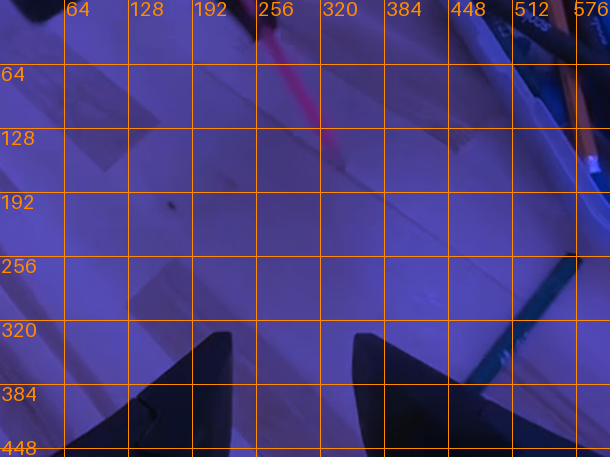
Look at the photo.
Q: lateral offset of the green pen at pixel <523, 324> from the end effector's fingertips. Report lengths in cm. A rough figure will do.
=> 11 cm to the right
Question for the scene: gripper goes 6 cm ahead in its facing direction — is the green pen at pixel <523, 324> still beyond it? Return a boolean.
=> true
